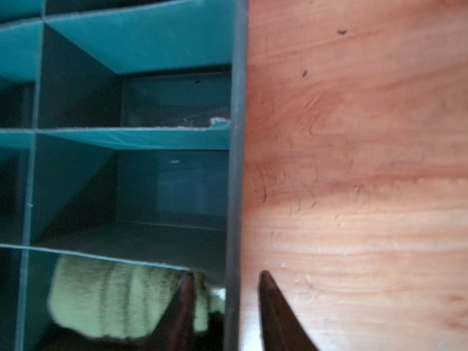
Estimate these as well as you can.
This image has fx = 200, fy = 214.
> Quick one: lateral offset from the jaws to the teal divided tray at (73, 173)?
I need to move sideways to line up with the teal divided tray at (73, 173), and the move is 10.2 centimetres to the left.
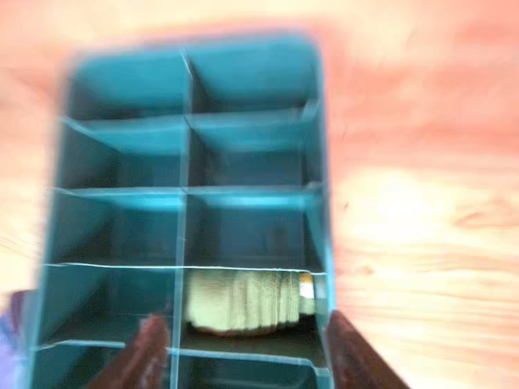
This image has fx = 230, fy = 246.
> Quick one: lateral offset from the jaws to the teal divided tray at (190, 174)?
I need to move sideways to line up with the teal divided tray at (190, 174), and the move is 5.0 centimetres to the left.
